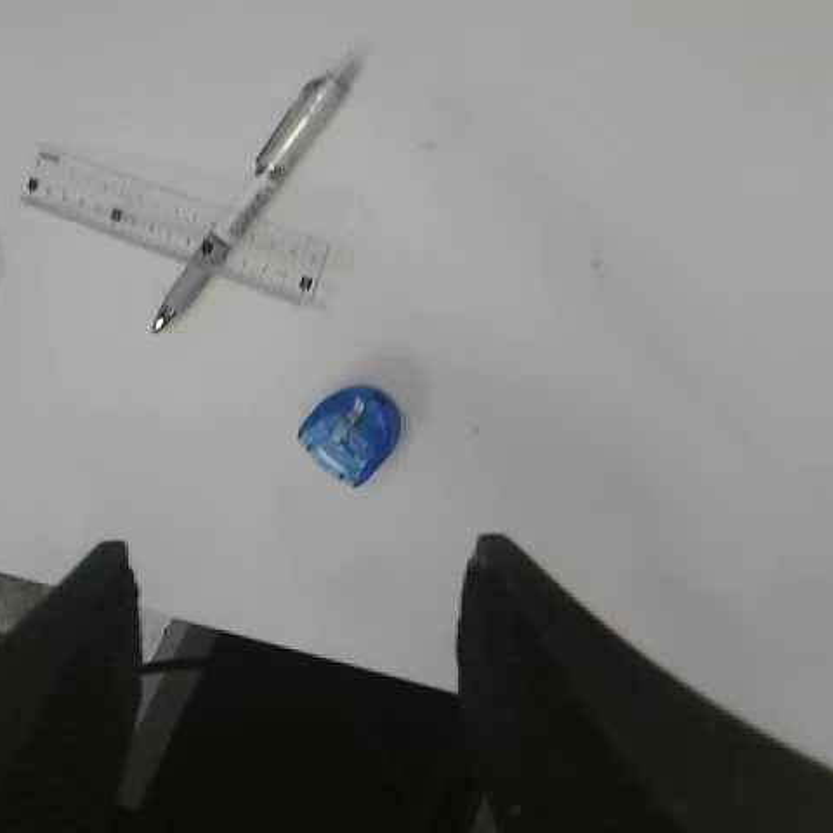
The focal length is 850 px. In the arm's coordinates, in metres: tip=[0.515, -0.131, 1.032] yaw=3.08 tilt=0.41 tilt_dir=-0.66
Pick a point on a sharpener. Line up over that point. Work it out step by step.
Sharpener: at (349, 436)
Where the gripper would land: (486, 336)
Error right in the image ≈ -0.052 m
Error up in the image ≈ -0.041 m
Image right, in the arm's axes = (cos(yaw), sin(yaw)) = (cos(3.08), sin(3.08)) = (-0.998, 0.062)
Image up, in the arm's axes = (-sin(yaw), cos(yaw)) = (-0.062, -0.998)
Move = error right × image right + error up × image up = -0.052 × (-0.998, 0.062) + (-0.041) × (-0.062, -0.998) = (0.054, 0.038) m
Target = tip + move = (0.515, -0.131) + (0.054, 0.038) = (0.569, -0.093) m
Distance to move = √(0.054² + 0.038²) = 0.066 m
Lined up already (within 0.02 m)? 0.066 ≥ 0.02, so no
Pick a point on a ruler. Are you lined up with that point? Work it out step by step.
Ruler: at (179, 223)
Where the gripper would land: (486, 336)
Error right in the image ≈ -0.139 m
Error up in the image ≈ 0.046 m
Image right, in the arm's axes = (cos(yaw), sin(yaw)) = (cos(3.08), sin(3.08)) = (-0.998, 0.062)
Image up, in the arm's axes = (-sin(yaw), cos(yaw)) = (-0.062, -0.998)
Move = error right × image right + error up × image up = -0.139 × (-0.998, 0.062) + 0.046 × (-0.062, -0.998) = (0.136, -0.055) m
Target = tip + move = (0.515, -0.131) + (0.136, -0.055) = (0.651, -0.186) m
Distance to move = √(0.136² + (-0.055)²) = 0.147 m
Lined up (within 0.02 m)? 0.147 ≥ 0.02, so no
